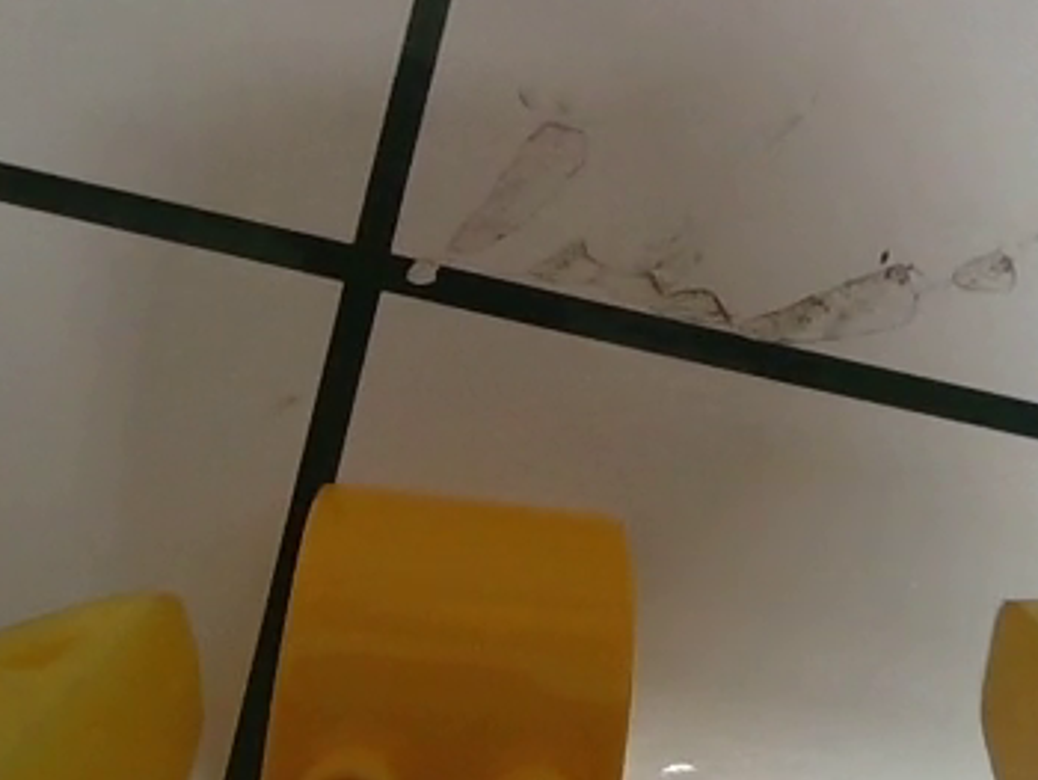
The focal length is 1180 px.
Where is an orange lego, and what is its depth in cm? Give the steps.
Position in the image: (443, 769)
Edge pixels: (272, 706), (623, 748)
Apparent size = sqrt((623 - 272)^2 + (748 - 706)^2) = 354 px
Actual size ≈ 3.1 cm
Distance from the camera = focal length * actual size / apparent size = 1180 * 3.1 / 354 = 10.3 cm
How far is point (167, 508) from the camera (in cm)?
11.9
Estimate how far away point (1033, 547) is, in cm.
12.9
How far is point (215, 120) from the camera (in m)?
0.122
